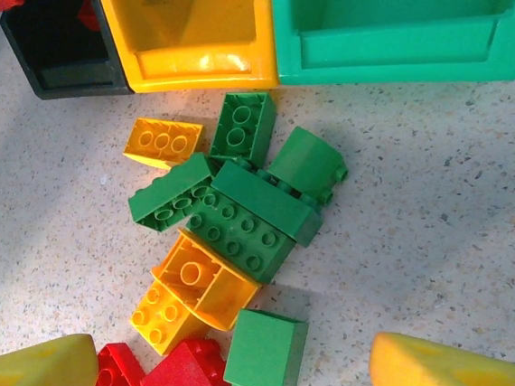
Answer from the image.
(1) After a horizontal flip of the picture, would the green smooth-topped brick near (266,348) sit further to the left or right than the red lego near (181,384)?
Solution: left
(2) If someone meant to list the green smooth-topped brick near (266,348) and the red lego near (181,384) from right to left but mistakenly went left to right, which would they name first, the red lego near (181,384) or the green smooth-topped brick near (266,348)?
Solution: the red lego
